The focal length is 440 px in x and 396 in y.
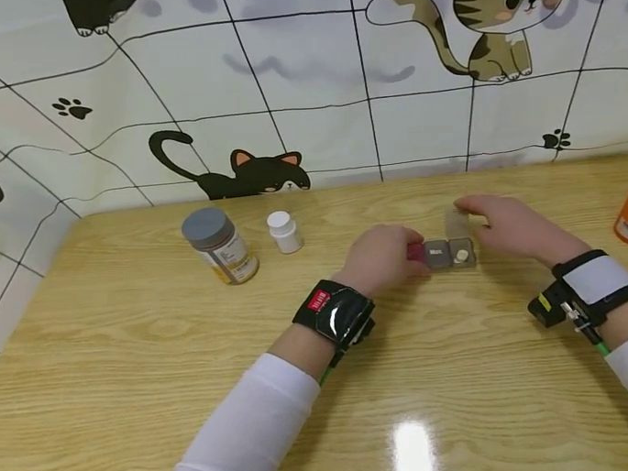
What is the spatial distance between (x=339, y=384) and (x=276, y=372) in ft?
0.353

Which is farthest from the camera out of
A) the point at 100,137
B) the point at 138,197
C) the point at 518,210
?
the point at 138,197

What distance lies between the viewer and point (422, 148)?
1.839 ft

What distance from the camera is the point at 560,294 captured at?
0.365 meters

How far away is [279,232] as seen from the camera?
541mm

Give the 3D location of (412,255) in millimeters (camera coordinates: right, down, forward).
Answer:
(115, 26, 498)

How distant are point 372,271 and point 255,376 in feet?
0.478

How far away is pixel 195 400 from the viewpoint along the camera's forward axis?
0.474 m

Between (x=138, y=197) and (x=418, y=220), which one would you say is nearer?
(x=418, y=220)

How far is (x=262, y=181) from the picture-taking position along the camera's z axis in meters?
0.635

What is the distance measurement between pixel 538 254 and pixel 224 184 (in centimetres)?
44.0

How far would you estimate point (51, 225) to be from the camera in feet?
2.169

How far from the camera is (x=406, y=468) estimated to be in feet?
1.245

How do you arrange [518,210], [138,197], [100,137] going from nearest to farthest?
[518,210] < [100,137] < [138,197]

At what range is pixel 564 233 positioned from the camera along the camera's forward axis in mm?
375

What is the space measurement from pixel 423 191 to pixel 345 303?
262 millimetres

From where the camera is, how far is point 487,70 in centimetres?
45.2

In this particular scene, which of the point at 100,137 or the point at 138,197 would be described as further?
the point at 138,197

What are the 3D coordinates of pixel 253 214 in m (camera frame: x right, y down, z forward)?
(-0.087, -0.035, 0.648)

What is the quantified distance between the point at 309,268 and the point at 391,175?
18.9 cm

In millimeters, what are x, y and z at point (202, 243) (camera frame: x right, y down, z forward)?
(-119, 9, 486)

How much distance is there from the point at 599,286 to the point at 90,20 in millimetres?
495
